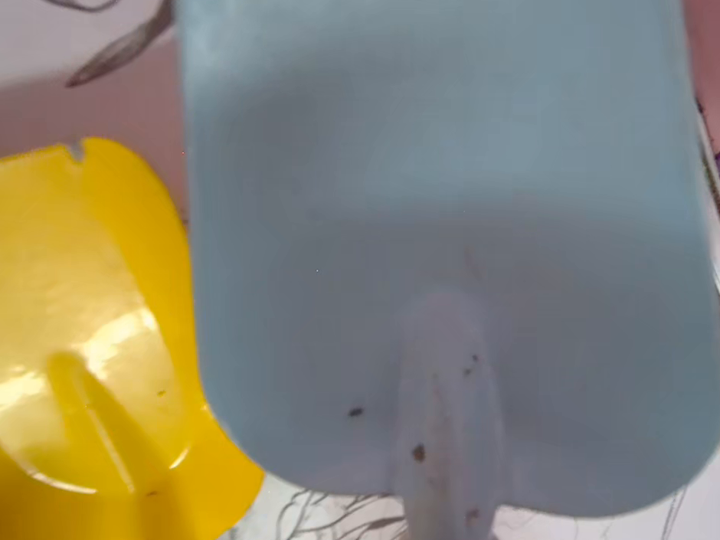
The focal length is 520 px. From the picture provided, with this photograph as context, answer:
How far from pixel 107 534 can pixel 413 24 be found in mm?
125

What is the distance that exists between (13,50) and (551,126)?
0.112m

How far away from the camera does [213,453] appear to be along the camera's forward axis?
0.128 m

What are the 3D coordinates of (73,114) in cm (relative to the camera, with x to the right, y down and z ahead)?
(-5.9, -3.0, 12.5)

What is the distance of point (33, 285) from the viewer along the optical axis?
0.115m

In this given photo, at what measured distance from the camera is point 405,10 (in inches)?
2.82

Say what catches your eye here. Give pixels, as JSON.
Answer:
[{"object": "blue shovel", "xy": [446, 210]}]

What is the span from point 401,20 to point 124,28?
0.247 feet

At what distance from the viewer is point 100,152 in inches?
4.09

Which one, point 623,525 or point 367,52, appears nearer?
point 367,52

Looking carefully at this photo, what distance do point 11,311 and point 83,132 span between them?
0.037 meters

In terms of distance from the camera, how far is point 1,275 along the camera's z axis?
114mm

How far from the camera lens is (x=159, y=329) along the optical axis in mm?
121

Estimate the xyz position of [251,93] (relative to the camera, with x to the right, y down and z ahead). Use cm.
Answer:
(-1.4, -2.2, 7.5)

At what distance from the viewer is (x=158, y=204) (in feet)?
0.341

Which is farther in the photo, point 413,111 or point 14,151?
point 14,151

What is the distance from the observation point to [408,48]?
7.2 cm
